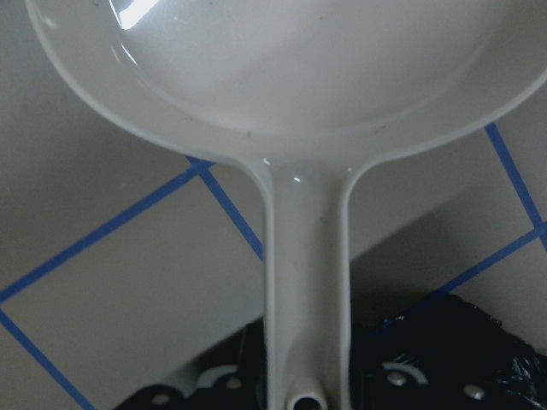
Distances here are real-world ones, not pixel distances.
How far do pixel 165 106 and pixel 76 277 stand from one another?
261mm

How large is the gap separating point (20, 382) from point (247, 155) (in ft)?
1.284

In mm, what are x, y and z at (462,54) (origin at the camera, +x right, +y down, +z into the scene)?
(82, -67, 173)

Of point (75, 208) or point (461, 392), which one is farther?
point (75, 208)

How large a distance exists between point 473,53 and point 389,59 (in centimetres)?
3.6

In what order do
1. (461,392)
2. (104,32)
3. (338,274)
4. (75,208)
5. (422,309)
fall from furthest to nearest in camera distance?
(422,309) → (75,208) → (104,32) → (338,274) → (461,392)

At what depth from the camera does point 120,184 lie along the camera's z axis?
34.8 centimetres

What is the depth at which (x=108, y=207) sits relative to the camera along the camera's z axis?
352 mm

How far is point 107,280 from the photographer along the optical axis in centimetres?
36.8

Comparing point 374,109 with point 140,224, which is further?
point 140,224

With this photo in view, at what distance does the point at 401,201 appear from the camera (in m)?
0.364

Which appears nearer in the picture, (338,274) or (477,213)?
(338,274)

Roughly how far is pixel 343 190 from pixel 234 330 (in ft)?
0.923

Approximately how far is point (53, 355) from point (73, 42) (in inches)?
13.31

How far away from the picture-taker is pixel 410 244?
0.374 metres

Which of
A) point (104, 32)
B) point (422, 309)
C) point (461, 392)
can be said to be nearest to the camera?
point (461, 392)

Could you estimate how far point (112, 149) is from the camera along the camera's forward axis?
340 millimetres

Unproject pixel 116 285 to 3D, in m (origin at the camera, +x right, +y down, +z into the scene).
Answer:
(-0.147, 0.074, 0.369)

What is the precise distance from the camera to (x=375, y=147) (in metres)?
0.154

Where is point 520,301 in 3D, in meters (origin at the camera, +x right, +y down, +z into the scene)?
(0.244, 0.094, 0.393)

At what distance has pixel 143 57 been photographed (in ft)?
0.577

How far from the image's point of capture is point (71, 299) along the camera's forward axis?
14.56 inches

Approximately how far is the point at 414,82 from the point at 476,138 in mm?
215
